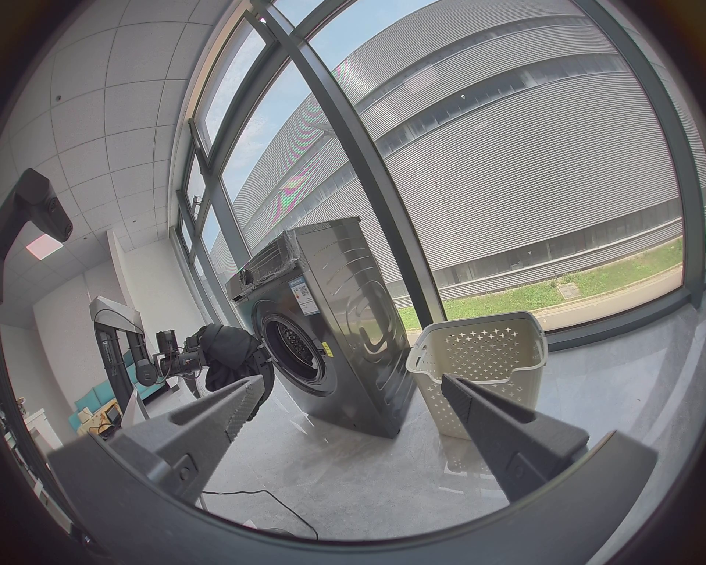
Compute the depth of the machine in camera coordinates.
roughly 585 millimetres

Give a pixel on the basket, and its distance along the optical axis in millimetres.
x=485, y=361, 582 millimetres

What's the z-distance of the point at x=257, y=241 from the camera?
roughly 1580 millimetres

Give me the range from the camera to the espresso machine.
espresso machine not found

